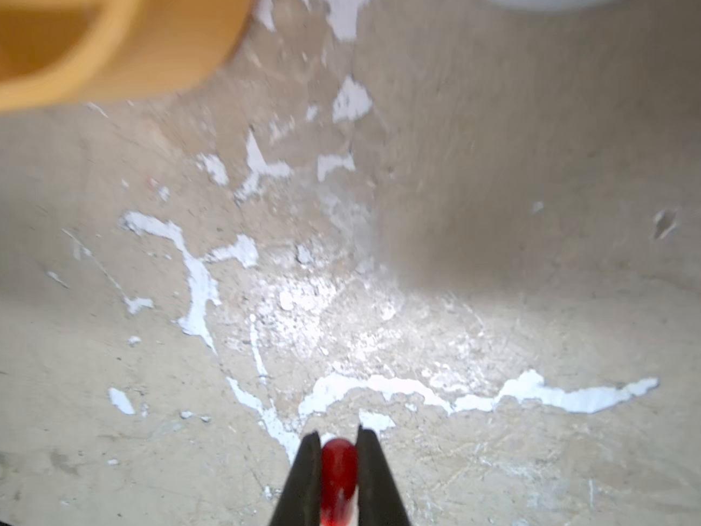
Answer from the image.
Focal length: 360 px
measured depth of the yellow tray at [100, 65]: 8cm
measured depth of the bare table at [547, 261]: 13cm
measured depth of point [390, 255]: 14cm
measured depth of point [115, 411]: 20cm
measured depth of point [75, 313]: 19cm
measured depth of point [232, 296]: 17cm
